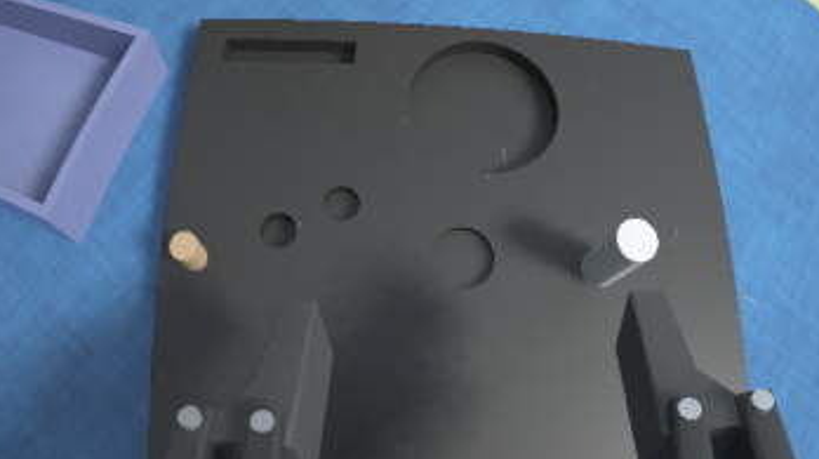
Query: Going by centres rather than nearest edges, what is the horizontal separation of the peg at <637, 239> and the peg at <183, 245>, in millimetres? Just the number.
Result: 126
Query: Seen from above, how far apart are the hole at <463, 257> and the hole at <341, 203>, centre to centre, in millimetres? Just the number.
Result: 41
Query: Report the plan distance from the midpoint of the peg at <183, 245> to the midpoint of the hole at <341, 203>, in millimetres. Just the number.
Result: 49
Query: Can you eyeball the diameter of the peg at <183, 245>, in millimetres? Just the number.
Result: 8
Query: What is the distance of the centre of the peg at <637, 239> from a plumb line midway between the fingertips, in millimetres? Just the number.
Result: 56
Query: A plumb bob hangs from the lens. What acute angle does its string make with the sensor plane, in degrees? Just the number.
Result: 71
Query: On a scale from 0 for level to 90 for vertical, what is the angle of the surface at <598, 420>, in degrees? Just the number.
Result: 0
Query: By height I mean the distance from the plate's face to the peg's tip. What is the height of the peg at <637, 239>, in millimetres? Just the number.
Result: 30
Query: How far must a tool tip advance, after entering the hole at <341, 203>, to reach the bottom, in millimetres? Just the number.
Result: 5
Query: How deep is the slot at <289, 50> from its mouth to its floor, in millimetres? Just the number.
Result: 7
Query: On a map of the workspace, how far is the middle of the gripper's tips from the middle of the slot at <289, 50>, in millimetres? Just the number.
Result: 115
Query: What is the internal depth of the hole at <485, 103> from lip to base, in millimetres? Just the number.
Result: 7
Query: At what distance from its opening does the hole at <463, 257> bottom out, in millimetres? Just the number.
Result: 3
